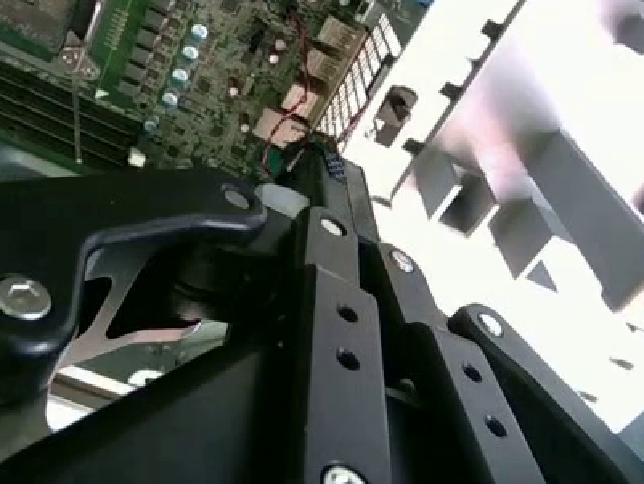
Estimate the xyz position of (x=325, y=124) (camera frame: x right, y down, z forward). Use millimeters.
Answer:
(1, -55, 300)

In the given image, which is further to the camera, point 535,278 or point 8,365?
point 535,278

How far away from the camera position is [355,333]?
93 mm

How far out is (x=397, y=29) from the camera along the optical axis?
0.251 metres

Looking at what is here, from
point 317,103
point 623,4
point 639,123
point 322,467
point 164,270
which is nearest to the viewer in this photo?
point 322,467

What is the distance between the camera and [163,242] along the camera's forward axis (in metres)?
0.100

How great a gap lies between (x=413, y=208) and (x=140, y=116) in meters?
0.177

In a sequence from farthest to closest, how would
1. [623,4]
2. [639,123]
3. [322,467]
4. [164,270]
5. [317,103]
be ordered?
[639,123] > [623,4] > [317,103] > [164,270] > [322,467]

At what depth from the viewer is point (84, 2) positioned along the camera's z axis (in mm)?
314

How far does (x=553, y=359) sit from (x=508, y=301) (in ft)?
0.231

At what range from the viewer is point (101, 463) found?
0.206 feet

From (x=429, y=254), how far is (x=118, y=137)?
0.706 feet

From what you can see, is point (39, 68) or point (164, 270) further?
point (39, 68)

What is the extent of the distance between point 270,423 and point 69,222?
0.040 m

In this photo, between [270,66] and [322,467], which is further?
[270,66]

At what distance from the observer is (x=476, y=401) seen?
9.2cm

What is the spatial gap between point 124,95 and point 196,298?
26.3cm

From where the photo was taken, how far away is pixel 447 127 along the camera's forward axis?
0.378 metres

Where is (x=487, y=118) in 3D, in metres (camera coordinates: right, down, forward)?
(0.096, -0.072, 0.377)

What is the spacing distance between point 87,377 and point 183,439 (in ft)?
0.667

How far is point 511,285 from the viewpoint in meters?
0.452

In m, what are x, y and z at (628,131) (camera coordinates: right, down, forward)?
(0.180, -0.065, 0.385)

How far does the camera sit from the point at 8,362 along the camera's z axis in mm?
68
